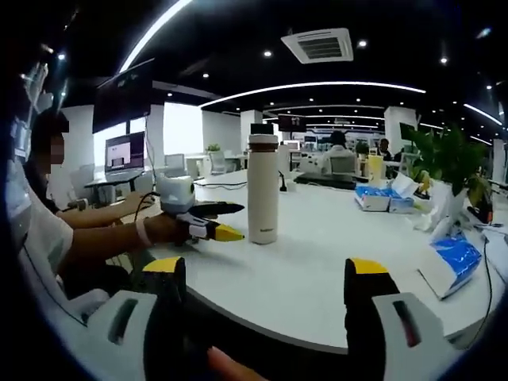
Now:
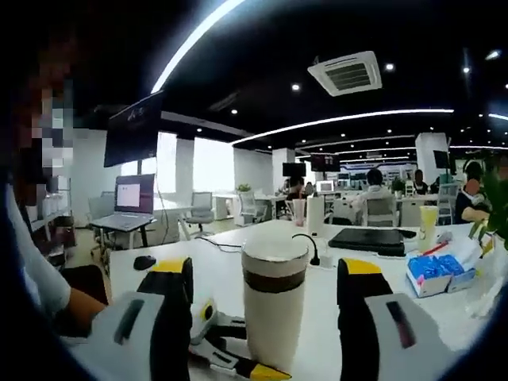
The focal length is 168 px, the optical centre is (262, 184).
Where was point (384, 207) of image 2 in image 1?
[347, 166]
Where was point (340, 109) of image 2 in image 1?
[310, 75]
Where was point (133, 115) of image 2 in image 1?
[124, 81]
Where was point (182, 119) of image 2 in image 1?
[155, 85]
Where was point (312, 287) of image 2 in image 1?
[282, 202]
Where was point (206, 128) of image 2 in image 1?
[177, 93]
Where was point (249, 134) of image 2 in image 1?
[218, 97]
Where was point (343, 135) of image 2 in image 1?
[311, 99]
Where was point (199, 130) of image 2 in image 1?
[169, 95]
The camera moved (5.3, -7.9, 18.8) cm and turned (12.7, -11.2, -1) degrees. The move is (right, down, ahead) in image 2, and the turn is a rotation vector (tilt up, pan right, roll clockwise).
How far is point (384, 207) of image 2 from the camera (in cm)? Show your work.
Same point in image 1: (347, 166)
Lens distortion: too large to triangulate
Estimated depth ≈ 173.0 cm
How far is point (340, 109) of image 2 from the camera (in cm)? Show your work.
Same point in image 1: (310, 75)
Lens distortion: too large to triangulate
Estimated depth ≈ 347.2 cm
